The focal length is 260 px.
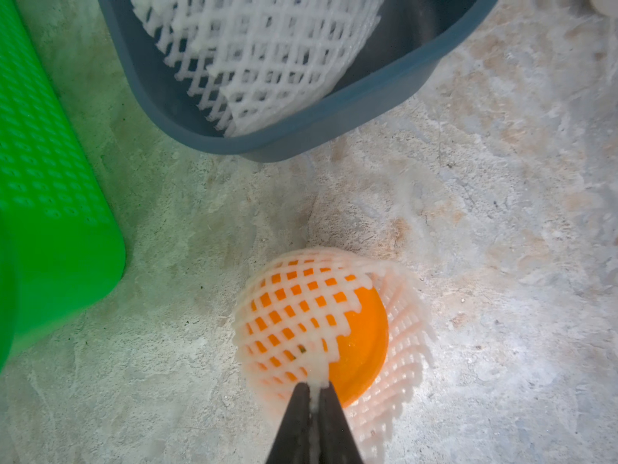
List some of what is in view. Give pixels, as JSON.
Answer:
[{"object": "orange", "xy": [363, 333]}, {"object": "foam net", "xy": [287, 306]}]

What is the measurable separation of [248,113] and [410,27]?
11.0cm

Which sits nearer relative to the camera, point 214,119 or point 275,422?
point 214,119

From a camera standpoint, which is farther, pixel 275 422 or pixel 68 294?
pixel 275 422

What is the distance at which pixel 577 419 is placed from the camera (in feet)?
0.463

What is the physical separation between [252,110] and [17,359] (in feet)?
0.901

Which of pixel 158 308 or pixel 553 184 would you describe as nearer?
pixel 553 184

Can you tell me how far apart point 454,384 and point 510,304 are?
5.6 cm

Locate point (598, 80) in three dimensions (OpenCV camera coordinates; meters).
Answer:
(0.152, -0.074, 0.134)

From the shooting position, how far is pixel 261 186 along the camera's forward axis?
0.170 m

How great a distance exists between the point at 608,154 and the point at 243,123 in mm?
190

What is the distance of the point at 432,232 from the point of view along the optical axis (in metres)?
0.152

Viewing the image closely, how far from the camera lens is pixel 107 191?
0.195 metres

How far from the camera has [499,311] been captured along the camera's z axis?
5.78 inches

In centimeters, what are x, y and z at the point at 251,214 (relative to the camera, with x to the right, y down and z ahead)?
(-3.8, -1.0, 17.2)

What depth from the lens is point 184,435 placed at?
187 millimetres

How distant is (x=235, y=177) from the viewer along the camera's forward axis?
0.173 metres

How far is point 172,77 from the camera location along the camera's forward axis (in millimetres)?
132
